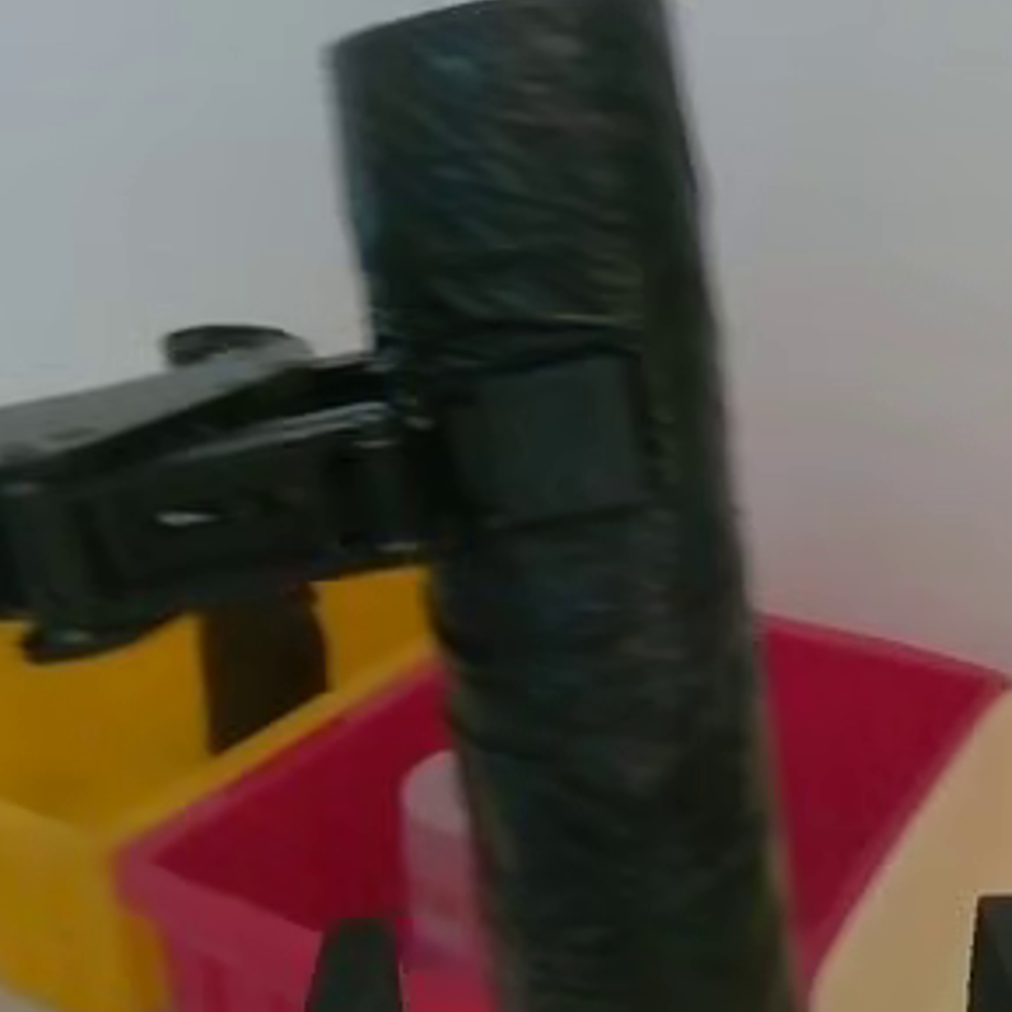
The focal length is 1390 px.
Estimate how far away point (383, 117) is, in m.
0.16
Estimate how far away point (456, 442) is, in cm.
16.4
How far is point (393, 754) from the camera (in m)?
0.44
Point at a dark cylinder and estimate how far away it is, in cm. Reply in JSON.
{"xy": [516, 138], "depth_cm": 15.5}
